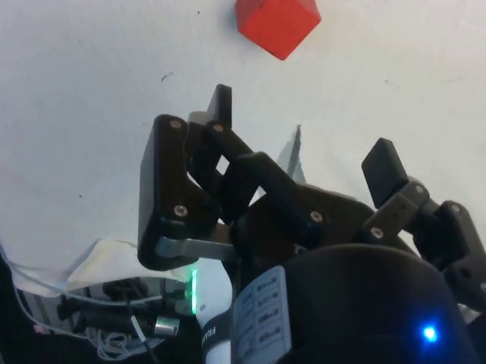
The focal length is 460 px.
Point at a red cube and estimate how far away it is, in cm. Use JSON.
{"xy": [276, 24], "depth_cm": 37.4}
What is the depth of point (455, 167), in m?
0.573
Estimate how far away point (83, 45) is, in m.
0.436
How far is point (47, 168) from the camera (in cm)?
54.8
